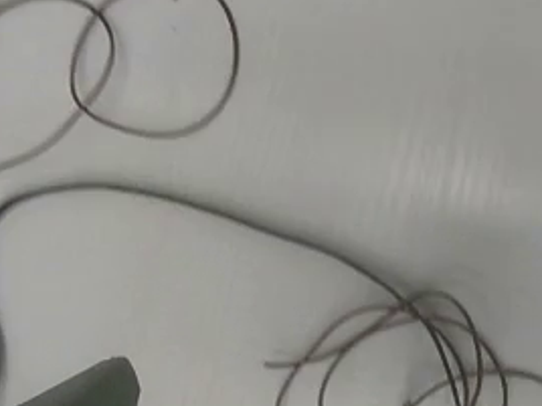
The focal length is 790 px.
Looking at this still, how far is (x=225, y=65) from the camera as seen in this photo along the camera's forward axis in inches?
13.54

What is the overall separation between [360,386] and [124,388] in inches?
7.73

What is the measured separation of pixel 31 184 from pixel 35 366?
84 mm

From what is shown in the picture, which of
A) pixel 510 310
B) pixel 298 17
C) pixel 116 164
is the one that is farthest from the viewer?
pixel 116 164

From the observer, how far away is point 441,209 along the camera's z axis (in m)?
0.32

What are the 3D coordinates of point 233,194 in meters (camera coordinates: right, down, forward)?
(-0.015, -0.003, 0.342)

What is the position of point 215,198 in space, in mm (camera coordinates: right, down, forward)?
(-23, -2, 345)

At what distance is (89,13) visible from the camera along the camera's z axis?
363 millimetres

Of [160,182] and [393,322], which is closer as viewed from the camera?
[393,322]

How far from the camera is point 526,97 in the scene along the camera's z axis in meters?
0.31

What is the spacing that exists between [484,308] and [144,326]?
5.90 inches

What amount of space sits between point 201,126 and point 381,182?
82 mm

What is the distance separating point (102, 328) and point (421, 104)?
173 mm

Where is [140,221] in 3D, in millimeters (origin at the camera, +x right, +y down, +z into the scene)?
(-56, 8, 356)

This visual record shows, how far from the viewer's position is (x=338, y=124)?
328 millimetres

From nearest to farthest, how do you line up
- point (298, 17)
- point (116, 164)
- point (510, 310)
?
point (510, 310) → point (298, 17) → point (116, 164)

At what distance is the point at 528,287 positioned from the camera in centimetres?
30.4

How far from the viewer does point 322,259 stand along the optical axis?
0.33 meters

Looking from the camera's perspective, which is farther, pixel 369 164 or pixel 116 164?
pixel 116 164

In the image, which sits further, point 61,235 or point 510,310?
point 61,235

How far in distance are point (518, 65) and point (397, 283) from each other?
99mm

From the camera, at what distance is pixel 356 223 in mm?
326

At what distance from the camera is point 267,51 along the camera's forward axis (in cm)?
33.8
